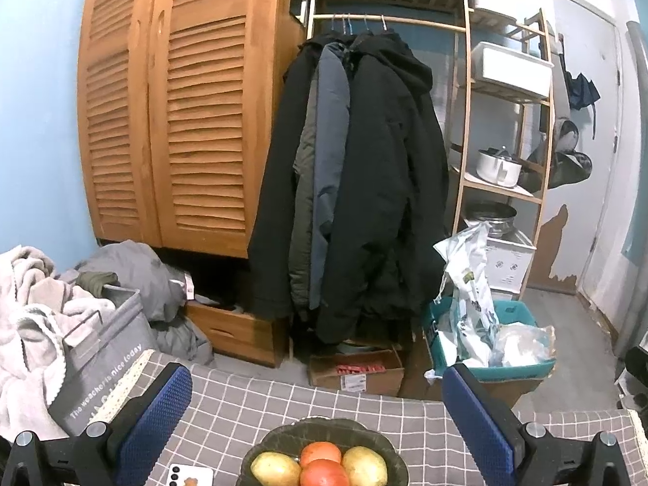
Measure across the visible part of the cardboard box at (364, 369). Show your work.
True span ~ 29.4 cm
Endpoints: (309, 364), (403, 374)
Apparent span = sqrt((403 - 309)**2 + (374 - 364)**2) = 95 px
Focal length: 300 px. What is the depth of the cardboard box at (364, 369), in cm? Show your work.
Distance = focal length * true span / apparent span = 300 * 29.4 / 95 = 92.8 cm
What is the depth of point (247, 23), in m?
0.51
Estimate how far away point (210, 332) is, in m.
1.01
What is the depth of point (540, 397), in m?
0.87
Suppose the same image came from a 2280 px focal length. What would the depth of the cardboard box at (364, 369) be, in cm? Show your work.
Distance = focal length * true span / apparent span = 2280 * 29.4 / 95 = 705.6 cm
